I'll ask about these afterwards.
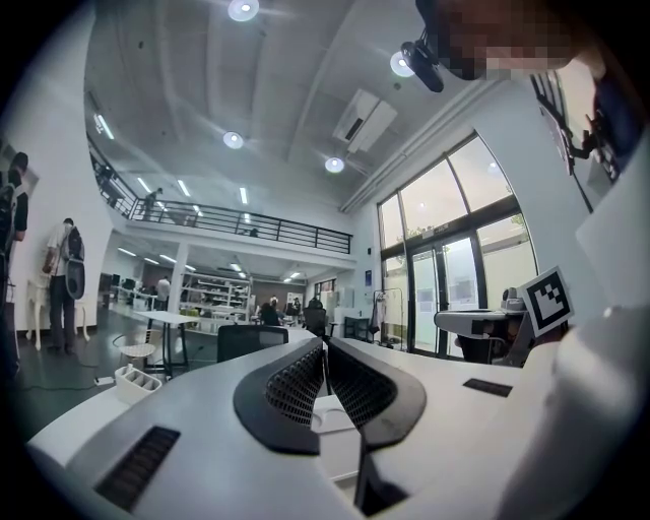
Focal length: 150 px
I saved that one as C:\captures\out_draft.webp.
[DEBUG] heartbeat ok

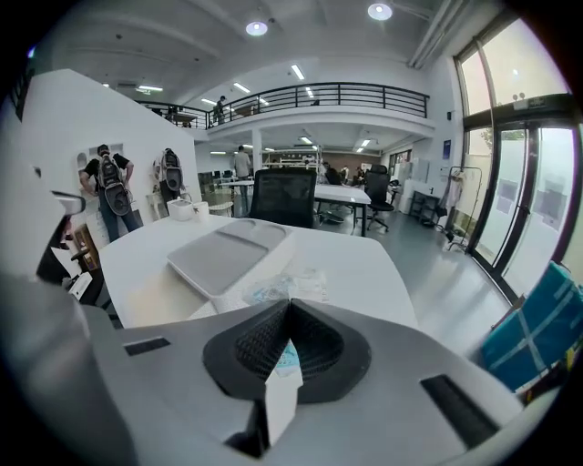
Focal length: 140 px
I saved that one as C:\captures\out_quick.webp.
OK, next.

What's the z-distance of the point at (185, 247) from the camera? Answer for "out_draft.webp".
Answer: ~3.26 metres
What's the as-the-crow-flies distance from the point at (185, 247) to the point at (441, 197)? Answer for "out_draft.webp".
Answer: ~6.39 metres
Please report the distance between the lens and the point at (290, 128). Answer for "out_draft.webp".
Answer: ~3.33 metres
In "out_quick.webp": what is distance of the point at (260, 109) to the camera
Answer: ~3.35 metres
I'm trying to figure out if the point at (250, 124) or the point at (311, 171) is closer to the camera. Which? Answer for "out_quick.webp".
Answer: the point at (311, 171)
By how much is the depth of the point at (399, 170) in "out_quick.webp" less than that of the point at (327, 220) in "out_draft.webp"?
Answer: 1.67 metres
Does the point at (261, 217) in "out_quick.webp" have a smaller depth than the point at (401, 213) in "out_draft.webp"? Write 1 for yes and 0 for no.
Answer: 1
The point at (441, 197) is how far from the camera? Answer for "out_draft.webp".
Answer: ~2.75 metres
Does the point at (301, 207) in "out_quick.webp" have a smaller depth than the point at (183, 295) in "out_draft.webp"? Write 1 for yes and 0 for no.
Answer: 1
